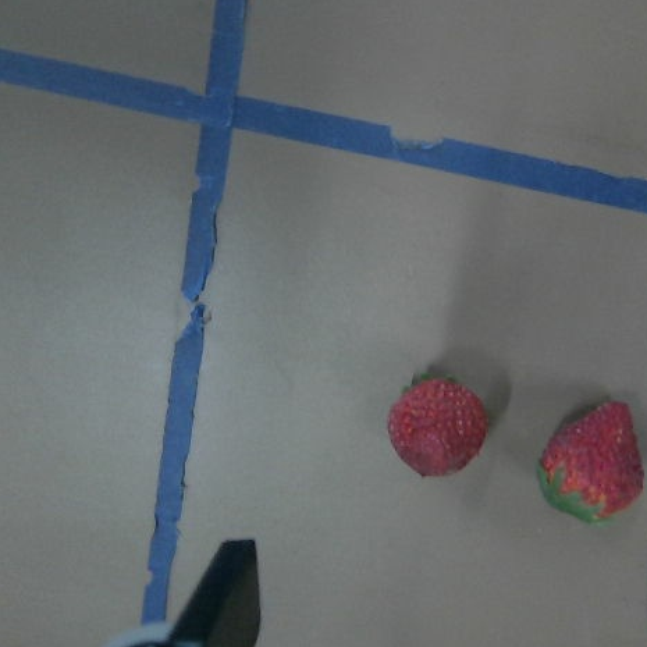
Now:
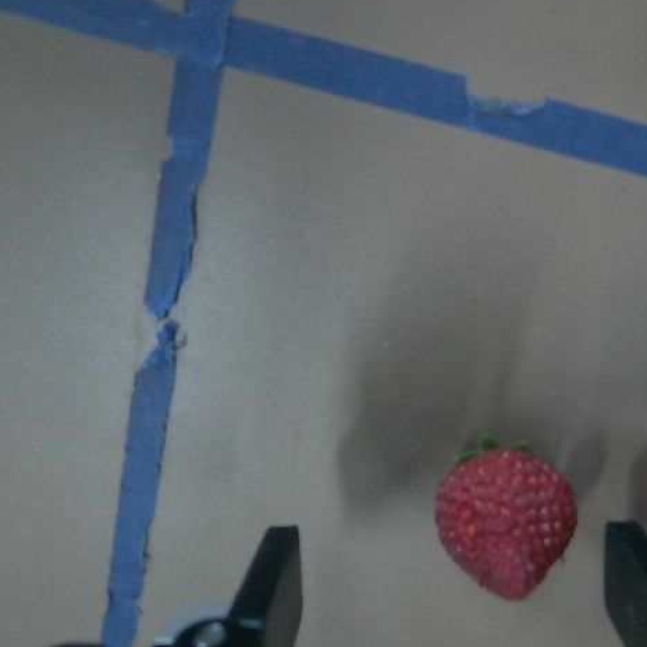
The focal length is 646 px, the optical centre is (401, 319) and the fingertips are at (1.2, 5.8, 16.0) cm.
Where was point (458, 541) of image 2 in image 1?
[401, 437]
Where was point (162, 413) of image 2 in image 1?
[194, 372]
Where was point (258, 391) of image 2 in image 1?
[262, 351]
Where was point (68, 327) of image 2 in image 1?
[127, 311]
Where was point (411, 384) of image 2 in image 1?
[369, 338]
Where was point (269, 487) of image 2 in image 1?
[273, 424]
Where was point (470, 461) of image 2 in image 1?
[412, 387]
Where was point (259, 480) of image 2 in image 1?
[265, 420]
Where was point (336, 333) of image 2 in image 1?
[315, 305]
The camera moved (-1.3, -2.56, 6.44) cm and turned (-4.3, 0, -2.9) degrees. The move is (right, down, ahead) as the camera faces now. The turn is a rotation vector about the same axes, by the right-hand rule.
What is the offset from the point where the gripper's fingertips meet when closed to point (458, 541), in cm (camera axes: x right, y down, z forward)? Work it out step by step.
Same point in image 1: (401, 437)
Lens distortion: small
With the camera's turn undone = (401, 437) rotated by (4.3, 0, 2.9) degrees = (396, 387)
Parallax in y = 387 - 541 = -154 px
Pixels from centre = 387 - 319 = 68 px
Depth = (focal length · move down - pixels from centre · move ahead) / parallax = (646 · (-2.56) - 68 · 6.44) / (-154) = (-1653.76 - 437.92) / (-154) = -2091.68 / (-154) = 13.6 cm
Right of the camera = (x - centre x) · depth / focal length = (458 - 401) · 13.6 / 646 = 1.2 cm
Down from the camera = (y - centre y) · depth / focal length = (541 - 319) · 13.6 / 646 = 4.7 cm
From the fingertips = (right, down, depth) - fingertips = (1.2, 4.7, 13.6) - (1.2, 5.8, 16.0) = (0.0, -1.1, -2.4) cm
Would the fingertips close on that exact spot? maybe
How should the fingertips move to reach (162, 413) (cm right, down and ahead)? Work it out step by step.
Same point in image 1: (194, 372)
Lens distortion: small
With the camera's turn undone = (194, 372) rotated by (4.3, 0, 2.9) degrees = (193, 313)
Parallax in y = 313 - 413 = -100 px
Pixels from centre = 313 - 319 = -6 px
Depth = (focal length · move down - pixels from centre · move ahead) / parallax = (646 · (-2.56) - (-6) · 6.44) / (-100) = (-1653.76 - (-38.64)) / (-100) = -1615.12 / (-100) = 16.2 cm
Right of the camera = (x - centre x) · depth / focal length = (162 - 401) · 16.2 / 646 = -6.0 cm
Down from the camera = (y - centre y) · depth / focal length = (413 - 319) · 16.2 / 646 = 2.4 cm
From the fingertips = (right, down, depth) - fingertips = (-6.0, 2.4, 16.2) - (1.2, 5.8, 16.0) = (-7.2, -3.4, 0.2) cm
Would the fingertips close on that exact spot? no
